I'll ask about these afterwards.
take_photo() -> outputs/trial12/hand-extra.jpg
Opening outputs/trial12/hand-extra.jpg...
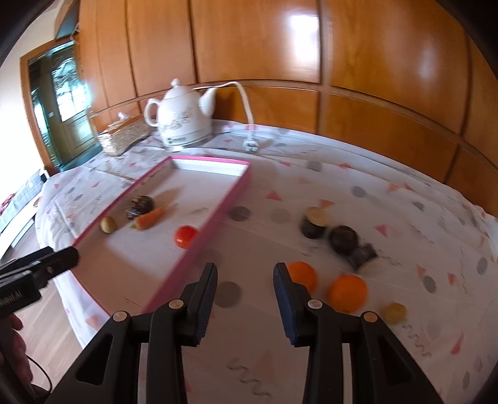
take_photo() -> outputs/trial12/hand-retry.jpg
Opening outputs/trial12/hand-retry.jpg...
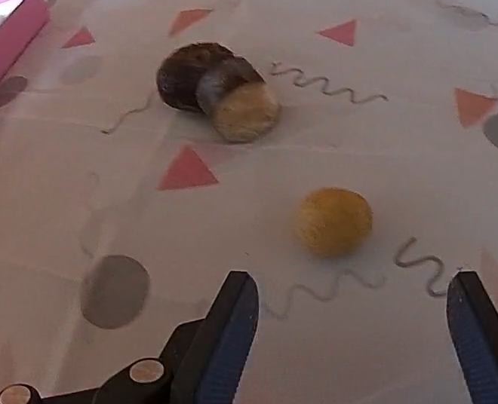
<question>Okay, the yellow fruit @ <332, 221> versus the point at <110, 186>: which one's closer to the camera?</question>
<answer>yellow fruit @ <332, 221></answer>
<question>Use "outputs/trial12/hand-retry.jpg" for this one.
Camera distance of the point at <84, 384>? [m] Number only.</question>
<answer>0.151</answer>
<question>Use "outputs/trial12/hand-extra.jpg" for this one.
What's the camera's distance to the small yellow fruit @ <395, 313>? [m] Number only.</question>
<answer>0.131</answer>
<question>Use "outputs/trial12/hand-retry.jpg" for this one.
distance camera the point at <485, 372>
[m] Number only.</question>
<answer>0.077</answer>
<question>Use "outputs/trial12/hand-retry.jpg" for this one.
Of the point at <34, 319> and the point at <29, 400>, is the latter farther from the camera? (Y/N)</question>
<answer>N</answer>
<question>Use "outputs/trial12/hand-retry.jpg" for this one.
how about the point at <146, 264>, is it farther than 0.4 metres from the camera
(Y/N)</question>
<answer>N</answer>
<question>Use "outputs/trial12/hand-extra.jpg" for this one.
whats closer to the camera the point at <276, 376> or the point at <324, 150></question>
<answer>point at <276, 376></answer>
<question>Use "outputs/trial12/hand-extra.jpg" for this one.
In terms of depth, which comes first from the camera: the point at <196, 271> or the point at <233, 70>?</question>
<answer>point at <196, 271></answer>
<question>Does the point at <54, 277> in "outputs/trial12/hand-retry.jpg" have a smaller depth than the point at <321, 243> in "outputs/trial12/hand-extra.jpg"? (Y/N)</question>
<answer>Y</answer>
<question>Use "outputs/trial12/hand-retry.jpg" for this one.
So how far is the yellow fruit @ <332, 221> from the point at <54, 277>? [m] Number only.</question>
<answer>0.117</answer>
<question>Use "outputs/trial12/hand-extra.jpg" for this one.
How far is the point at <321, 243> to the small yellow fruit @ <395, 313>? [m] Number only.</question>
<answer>0.129</answer>
